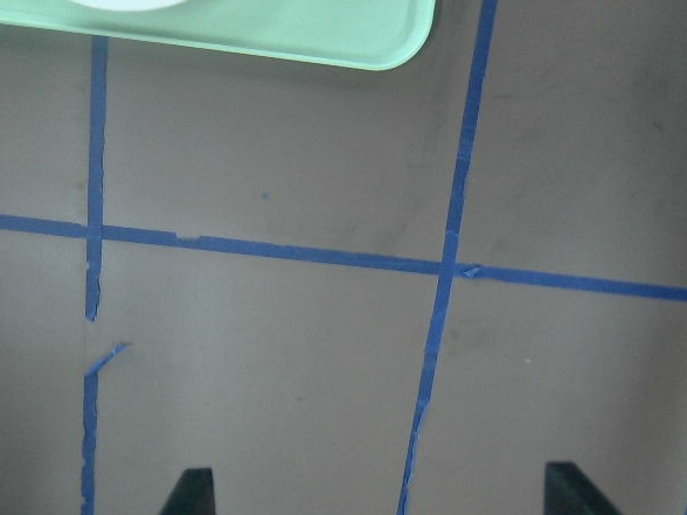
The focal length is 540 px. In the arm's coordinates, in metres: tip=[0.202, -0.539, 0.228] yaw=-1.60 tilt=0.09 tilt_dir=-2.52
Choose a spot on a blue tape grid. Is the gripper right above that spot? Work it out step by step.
Blue tape grid: at (95, 230)
Going straight down, the gripper lands at: (337, 308)
Gap right in the image ~ -0.163 m
Gap up in the image ~ 0.059 m
Image right, in the arm's axes = (cos(yaw), sin(yaw)) = (cos(-1.60), sin(-1.60)) = (-0.029, -1.000)
Image up, in the arm's axes = (-sin(yaw), cos(yaw)) = (1.000, -0.029)
Move = gap right * image right + gap up * image up = -0.163 * (-0.029, -1.000) + 0.059 * (1.000, -0.029) = (0.064, 0.161) m
Target = tip + move = (0.202, -0.539) + (0.064, 0.161) = (0.266, -0.378) m
Distance to move = sqrt(0.064**2 + 0.161**2) = 0.173 m
Lined up (within 0.02 m)? 0.173 >= 0.02, so no
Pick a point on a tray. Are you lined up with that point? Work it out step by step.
Tray: at (354, 34)
Going straight down, the gripper lands at: (337, 308)
Gap right in the image ~ 0.014 m
Gap up in the image ~ 0.179 m
Image right, in the arm's axes = (cos(yaw), sin(yaw)) = (cos(-1.60), sin(-1.60)) = (-0.029, -1.000)
Image up, in the arm's axes = (-sin(yaw), cos(yaw)) = (1.000, -0.029)
Move = gap right * image right + gap up * image up = 0.014 * (-0.029, -1.000) + 0.179 * (1.000, -0.029) = (0.179, -0.019) m
Target = tip + move = (0.202, -0.539) + (0.179, -0.019) = (0.381, -0.558) m
Distance to move = sqrt(0.179**2 + (-0.019)**2) = 0.180 m
Lined up (within 0.02 m)? 0.180 >= 0.02, so no
